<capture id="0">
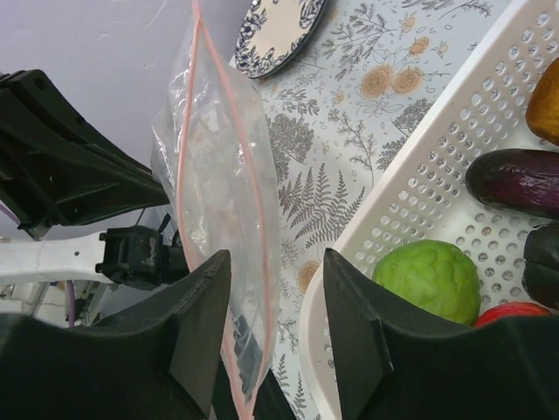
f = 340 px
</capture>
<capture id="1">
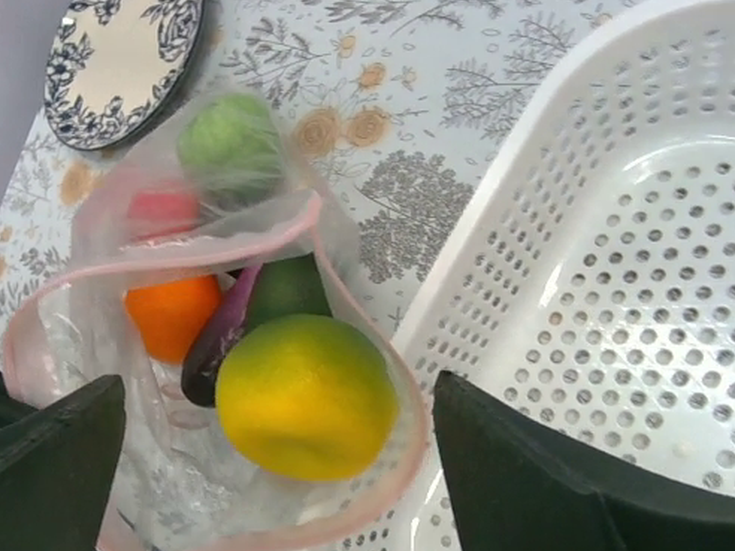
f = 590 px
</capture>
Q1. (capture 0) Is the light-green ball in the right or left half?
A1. right

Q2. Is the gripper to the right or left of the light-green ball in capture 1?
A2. right

